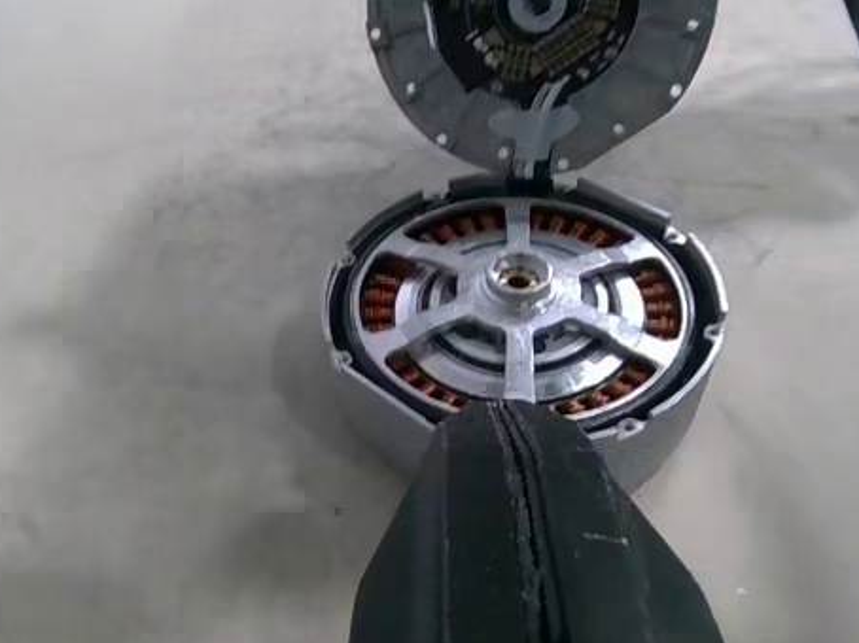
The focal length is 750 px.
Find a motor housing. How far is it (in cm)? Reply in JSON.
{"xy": [653, 437], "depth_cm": 15.0}
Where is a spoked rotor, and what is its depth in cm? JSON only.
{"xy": [515, 280], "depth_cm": 17.2}
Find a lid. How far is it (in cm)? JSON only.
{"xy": [543, 2], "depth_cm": 17.2}
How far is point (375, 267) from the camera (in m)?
0.184
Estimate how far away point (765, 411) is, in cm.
18.2
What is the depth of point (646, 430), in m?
0.145
